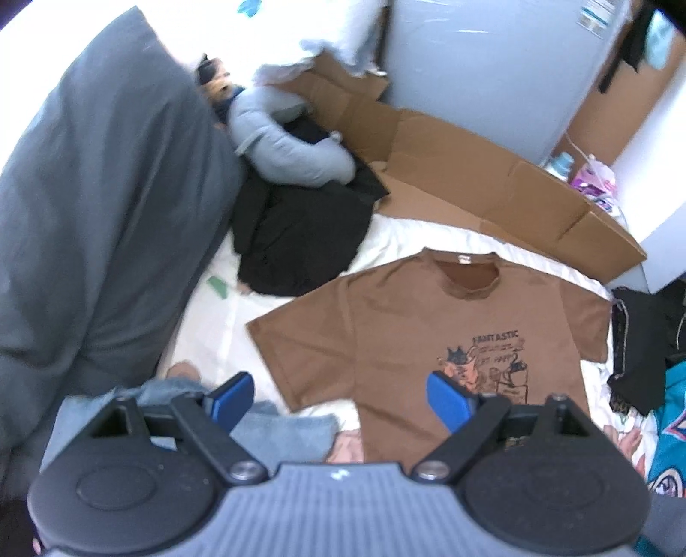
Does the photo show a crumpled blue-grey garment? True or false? True.
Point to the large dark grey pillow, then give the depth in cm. (x=99, y=214), 30.2 centimetres
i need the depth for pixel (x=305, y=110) 65.6 centimetres.
